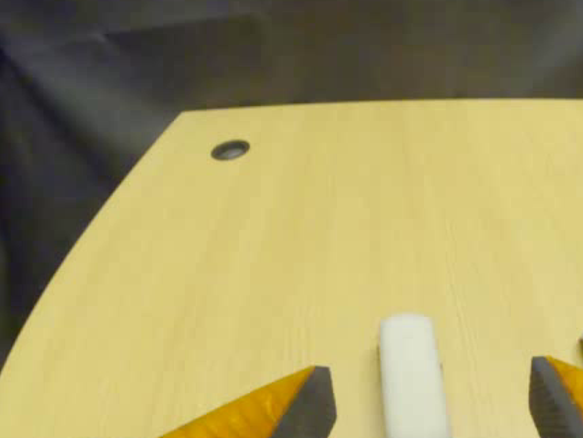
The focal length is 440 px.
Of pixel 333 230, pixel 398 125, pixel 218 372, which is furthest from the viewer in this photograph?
pixel 398 125

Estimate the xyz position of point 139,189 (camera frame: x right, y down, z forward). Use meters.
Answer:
(-0.211, -0.038, 0.564)

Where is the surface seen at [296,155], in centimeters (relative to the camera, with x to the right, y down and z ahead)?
(0.6, -9.6, 57.7)

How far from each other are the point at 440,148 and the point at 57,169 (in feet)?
2.682

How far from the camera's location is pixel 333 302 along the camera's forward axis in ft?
1.155

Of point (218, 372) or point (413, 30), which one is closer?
point (218, 372)

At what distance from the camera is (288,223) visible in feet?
1.488

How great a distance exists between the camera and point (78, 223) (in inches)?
38.62

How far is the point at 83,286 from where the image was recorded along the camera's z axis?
1.358 ft

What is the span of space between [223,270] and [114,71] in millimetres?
534

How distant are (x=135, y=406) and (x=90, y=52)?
0.682 meters

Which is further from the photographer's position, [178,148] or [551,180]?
[178,148]

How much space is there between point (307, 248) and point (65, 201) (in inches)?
30.45

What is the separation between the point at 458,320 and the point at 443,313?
0.014 meters

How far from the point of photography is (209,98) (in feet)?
2.376

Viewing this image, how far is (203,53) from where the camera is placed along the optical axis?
26.23 inches

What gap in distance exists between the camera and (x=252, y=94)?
0.724 meters

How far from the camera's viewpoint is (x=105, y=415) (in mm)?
283

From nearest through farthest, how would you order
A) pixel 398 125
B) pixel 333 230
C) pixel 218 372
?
pixel 218 372 → pixel 333 230 → pixel 398 125

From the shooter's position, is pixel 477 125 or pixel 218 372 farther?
pixel 477 125

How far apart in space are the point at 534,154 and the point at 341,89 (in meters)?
0.345

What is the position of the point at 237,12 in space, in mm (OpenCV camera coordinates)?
(-107, -356, 608)

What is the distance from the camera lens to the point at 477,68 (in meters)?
0.592
